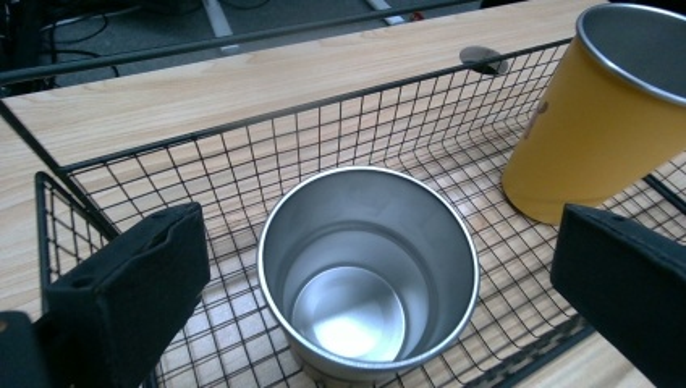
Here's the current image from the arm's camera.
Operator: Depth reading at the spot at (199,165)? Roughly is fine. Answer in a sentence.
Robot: The distance from the camera to the spot at (199,165) is 25 centimetres.
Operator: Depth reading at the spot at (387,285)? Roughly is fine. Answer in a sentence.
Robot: The distance from the camera to the spot at (387,285) is 20 centimetres.
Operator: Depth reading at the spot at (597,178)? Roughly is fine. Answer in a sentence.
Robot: The distance from the camera to the spot at (597,178) is 19 centimetres.
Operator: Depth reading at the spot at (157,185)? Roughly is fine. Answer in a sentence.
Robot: The distance from the camera to the spot at (157,185) is 24 centimetres.
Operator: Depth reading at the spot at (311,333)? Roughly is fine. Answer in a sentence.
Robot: The distance from the camera to the spot at (311,333) is 19 centimetres.
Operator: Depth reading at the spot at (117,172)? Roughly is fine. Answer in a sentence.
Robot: The distance from the camera to the spot at (117,172) is 24 centimetres.
